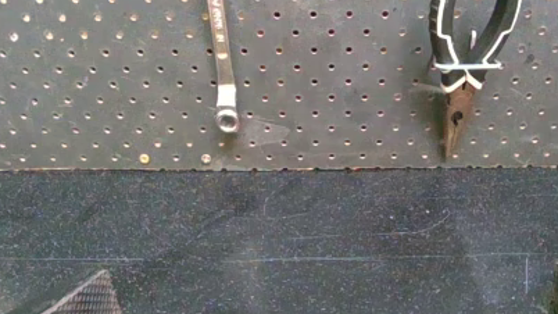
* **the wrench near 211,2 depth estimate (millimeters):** 308
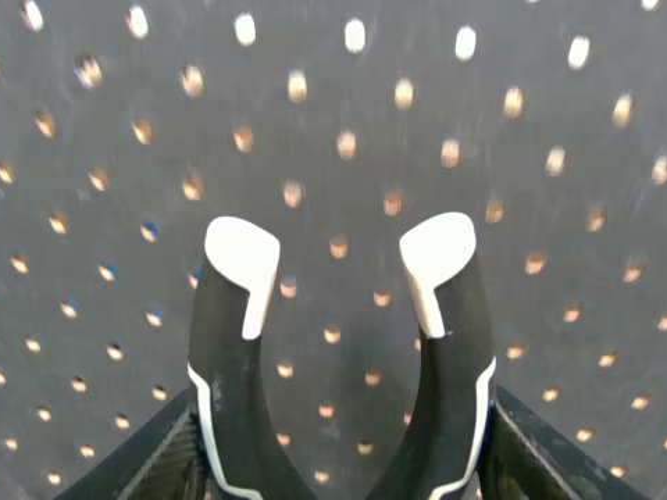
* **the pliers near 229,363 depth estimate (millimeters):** 75
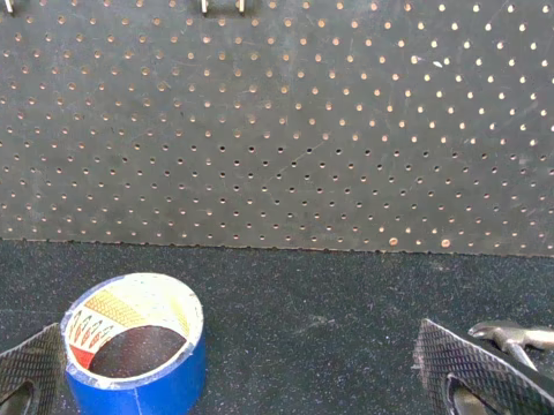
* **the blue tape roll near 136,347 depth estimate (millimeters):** 268
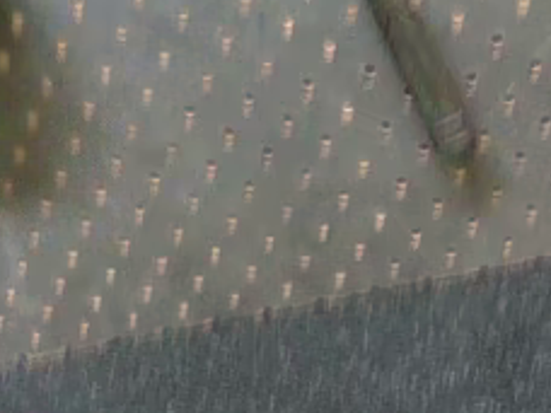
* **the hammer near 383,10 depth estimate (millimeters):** 298
